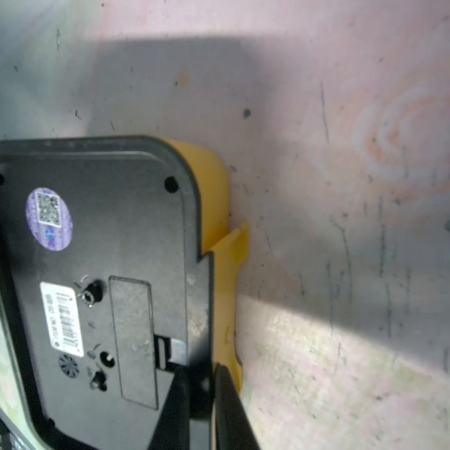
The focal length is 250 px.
Q: Which way do you shift the gripper sideways to narrow the gap between it and the round purple code sticker?
Options: left | right
A: left
Q: Hey, if the robot just pushed the gripper straight forward, would it end up more than 1.5 cm off from the rectangular black hatch cover @ (132,339)?
Options: No | Yes
A: Yes
Q: Imagine someone sliding the white barcode label over to the rectangular black hatch cover @ (132,339). Right or left, in the image?
Options: left | right
A: right
Q: With respect to the picture, does the rectangular black hatch cover @ (132,339) head down or up to reach the round purple code sticker?
Options: up | down
A: up
Q: In the direction the gripper is pointing, would moving 3.8 cm take the fingertips beyond the white barcode label?
Options: No | Yes
A: Yes
